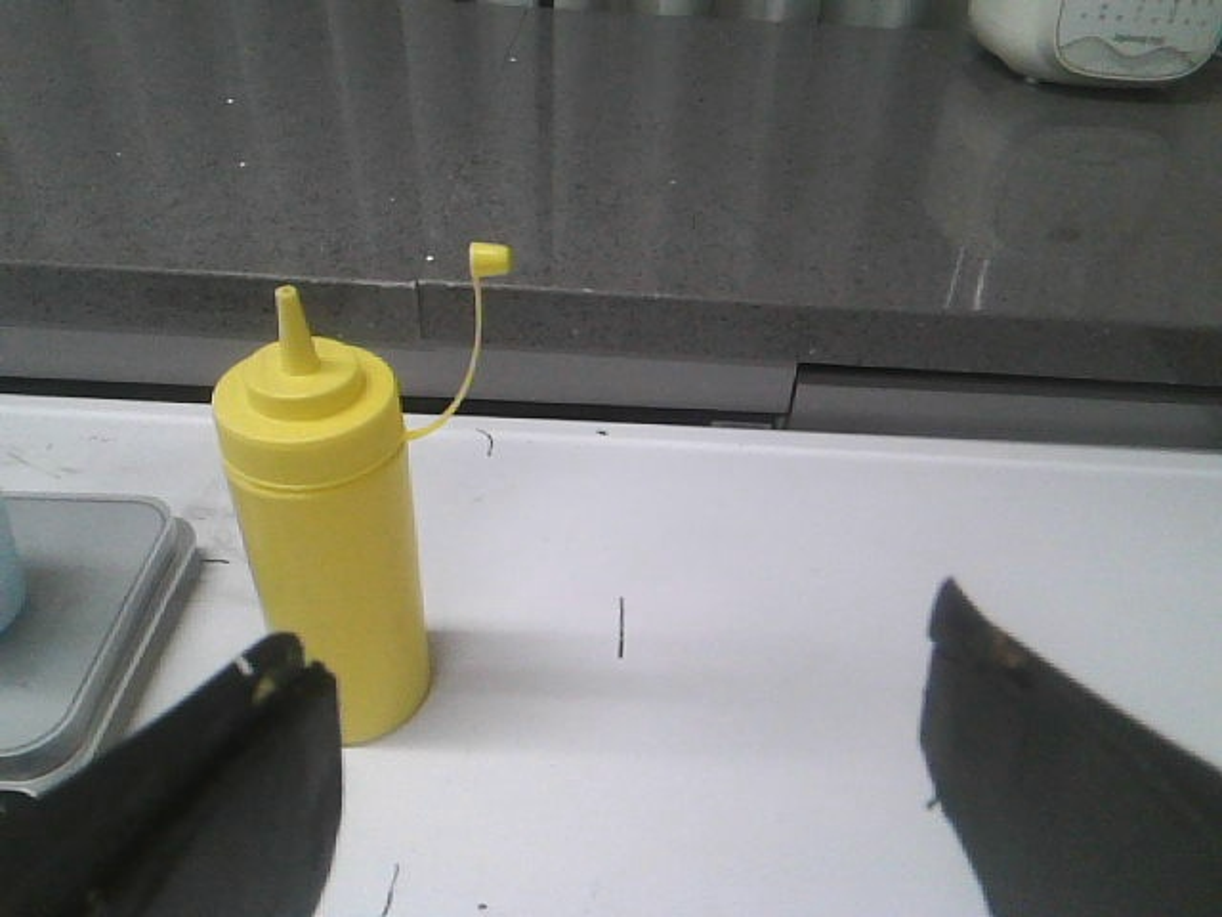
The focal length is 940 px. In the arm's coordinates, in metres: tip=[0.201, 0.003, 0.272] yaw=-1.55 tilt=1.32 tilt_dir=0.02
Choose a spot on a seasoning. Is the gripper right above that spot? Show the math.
Seasoning: at (327, 516)
Spot straight below the gripper: below the picture
Gap right in the picture ≈ -0.099 m
Gap up in the picture ≈ 0.167 m
Picture right, in the arm's axes = (cos(yaw), sin(yaw)) = (cos(-1.55), sin(-1.55)) = (0.021, -1.000)
Picture up, in the arm's axes = (-sin(yaw), cos(yaw)) = (1.000, 0.021)
Move = gap right × picture right + gap up × picture up = -0.099 × (0.021, -1.000) + 0.167 × (1.000, 0.021) = (0.165, 0.103) m
Target = tip + move = (0.201, 0.003) + (0.165, 0.103) = (0.366, 0.106) m
Length of the move = √(0.165² + 0.103²) = 0.195 m
Lined up (within 0.02 m)? 0.195 ≥ 0.02, so no
